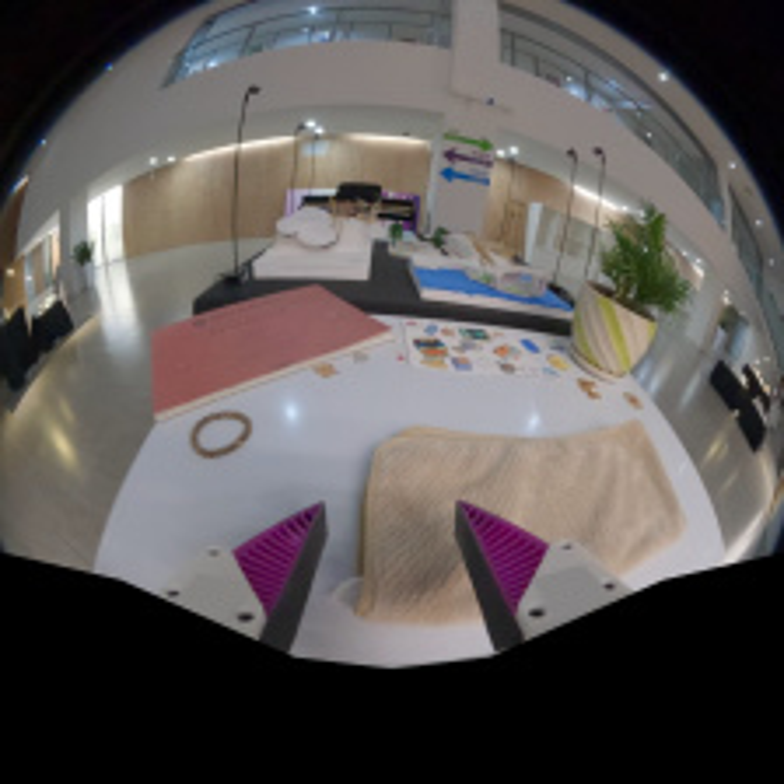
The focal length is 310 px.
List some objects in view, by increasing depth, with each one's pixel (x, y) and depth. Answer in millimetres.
- beige towel: [607, 491]; 249 mm
- red book: [201, 358]; 382 mm
- sticker sheet: [456, 348]; 492 mm
- blue board: [428, 278]; 770 mm
- black chair: [348, 190]; 3073 mm

